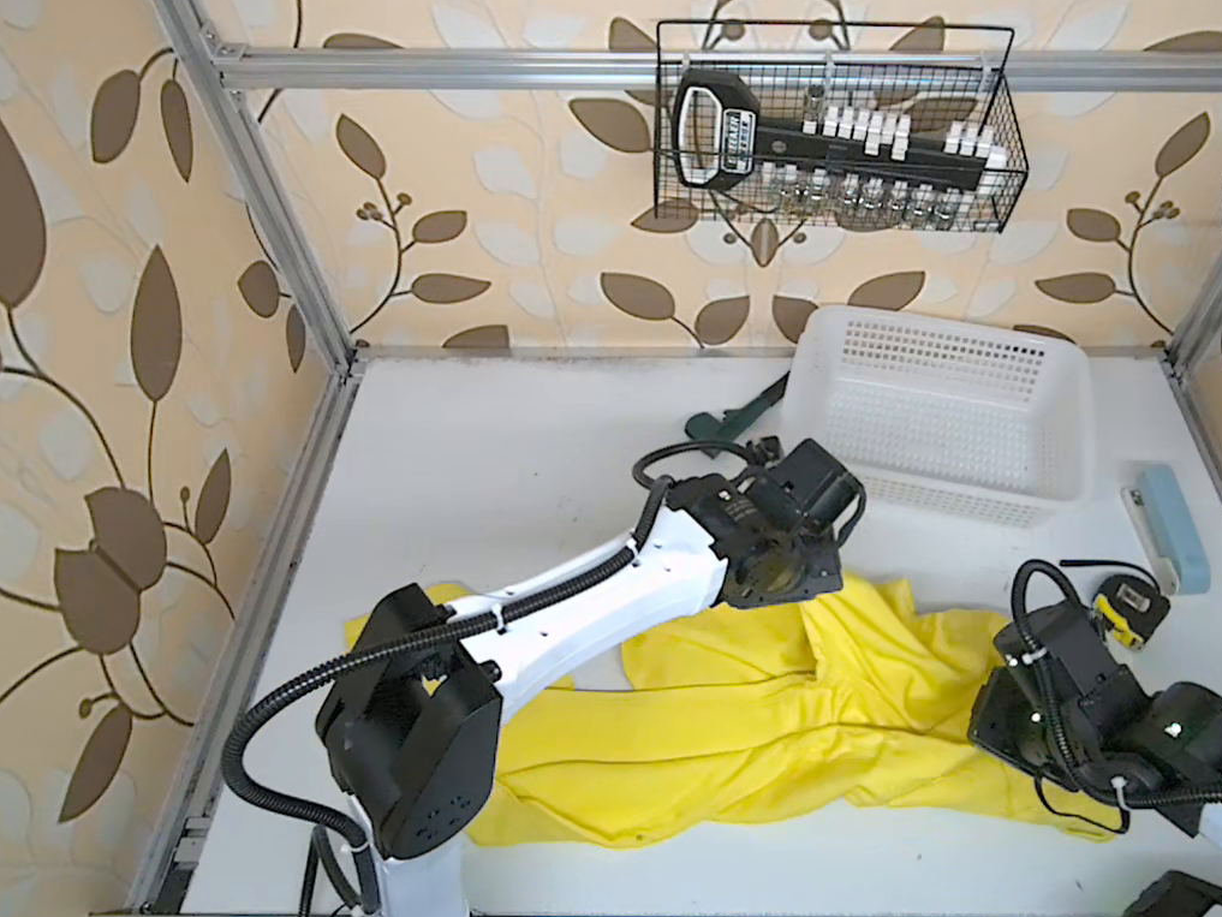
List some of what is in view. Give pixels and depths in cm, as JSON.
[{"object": "black tool in basket", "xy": [721, 131], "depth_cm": 86.2}]
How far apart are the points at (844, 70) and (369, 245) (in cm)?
62.6
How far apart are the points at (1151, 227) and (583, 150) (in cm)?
70.5
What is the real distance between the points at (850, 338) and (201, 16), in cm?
80.6
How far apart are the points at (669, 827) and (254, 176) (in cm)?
85.3
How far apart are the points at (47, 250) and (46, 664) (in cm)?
34.2
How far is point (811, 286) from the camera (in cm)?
118.5
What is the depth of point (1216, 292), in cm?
116.7
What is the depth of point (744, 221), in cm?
112.3
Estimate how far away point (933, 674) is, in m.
0.832
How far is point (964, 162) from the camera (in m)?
0.839
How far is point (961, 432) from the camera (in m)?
1.139
